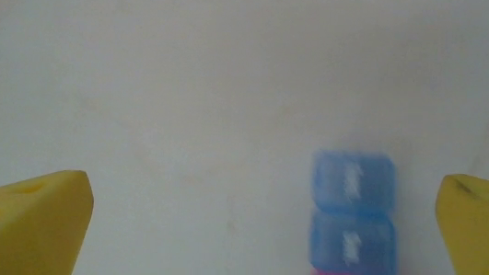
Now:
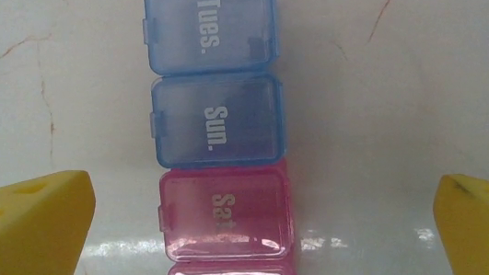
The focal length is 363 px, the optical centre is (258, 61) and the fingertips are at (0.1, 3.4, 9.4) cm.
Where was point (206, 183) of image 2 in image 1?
out of view
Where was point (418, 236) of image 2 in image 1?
out of view
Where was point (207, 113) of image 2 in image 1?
[344, 234]
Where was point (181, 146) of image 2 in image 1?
[325, 254]
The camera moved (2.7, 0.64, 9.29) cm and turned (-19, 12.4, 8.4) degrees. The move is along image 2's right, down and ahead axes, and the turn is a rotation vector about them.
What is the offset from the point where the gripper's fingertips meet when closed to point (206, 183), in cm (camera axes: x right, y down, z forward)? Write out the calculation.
Match in image 1: out of view, so can't triangulate
Depth by eye ≈ 10.6 cm
Right of the camera = (x - centre x) · depth / focal length = (206 - 258) · 10.6 / 363 = -1.5 cm
Down from the camera = (y - centre y) · depth / focal length = (183 - 61) · 10.6 / 363 = 3.6 cm
Offset = (right, down, depth) - fingertips = (-1.5, 3.6, 10.6) - (0.1, 3.4, 9.4) = (-1.6, 0.2, 1.2) cm
If I closed now, would that point be between the fingertips? maybe
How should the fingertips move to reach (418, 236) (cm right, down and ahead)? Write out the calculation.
Match in image 1: out of view, so can't triangulate
Depth by eye ≈ 12.3 cm
Right of the camera = (x - centre x) · depth / focal length = (418 - 258) · 12.3 / 363 = 5.4 cm
Down from the camera = (y - centre y) · depth / focal length = (236 - 61) · 12.3 / 363 = 5.9 cm
Offset = (right, down, depth) - fingertips = (5.4, 5.9, 12.3) - (0.1, 3.4, 9.4) = (5.3, 2.5, 2.9) cm
If I closed now, would that point be between the fingertips? no
